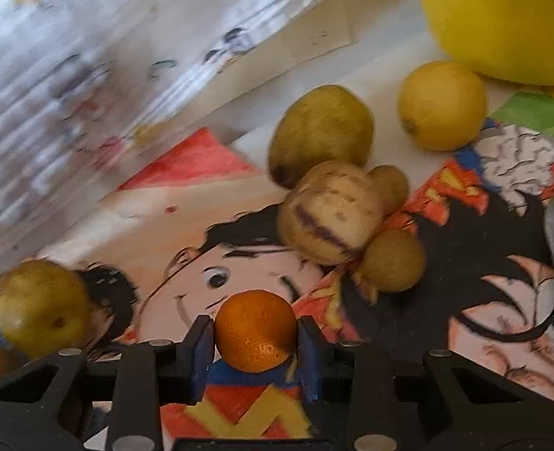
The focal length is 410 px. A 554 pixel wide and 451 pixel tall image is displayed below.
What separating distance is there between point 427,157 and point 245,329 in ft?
0.54

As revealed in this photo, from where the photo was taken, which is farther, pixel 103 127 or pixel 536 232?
pixel 103 127

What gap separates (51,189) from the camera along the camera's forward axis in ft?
0.69

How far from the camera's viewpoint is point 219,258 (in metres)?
0.22

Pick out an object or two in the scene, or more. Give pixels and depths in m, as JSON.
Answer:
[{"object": "striped pale melon fruit", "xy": [330, 213], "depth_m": 0.168}, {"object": "yellow lemon", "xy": [443, 105], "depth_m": 0.213}, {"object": "yellow plastic bowl", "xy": [515, 23], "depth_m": 0.214}, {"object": "small orange mandarin", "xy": [255, 329], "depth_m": 0.130}]

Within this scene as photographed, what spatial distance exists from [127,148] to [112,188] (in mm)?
43

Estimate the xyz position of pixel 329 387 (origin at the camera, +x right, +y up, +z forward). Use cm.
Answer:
(1.4, -4.1, 9.9)

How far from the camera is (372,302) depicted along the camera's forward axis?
0.578 feet

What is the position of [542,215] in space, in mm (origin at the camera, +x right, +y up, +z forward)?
(139, 5, 184)

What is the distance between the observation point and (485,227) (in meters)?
0.19

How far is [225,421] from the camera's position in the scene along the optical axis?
14.6 centimetres

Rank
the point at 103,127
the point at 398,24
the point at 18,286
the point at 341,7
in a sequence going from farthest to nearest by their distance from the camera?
1. the point at 398,24
2. the point at 341,7
3. the point at 103,127
4. the point at 18,286

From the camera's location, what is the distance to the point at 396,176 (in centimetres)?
20.4

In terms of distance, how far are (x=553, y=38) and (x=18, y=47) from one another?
316 millimetres

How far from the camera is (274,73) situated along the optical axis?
0.30 meters

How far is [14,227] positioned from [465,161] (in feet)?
0.88

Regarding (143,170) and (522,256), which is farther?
(143,170)

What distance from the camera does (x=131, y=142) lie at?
239 mm
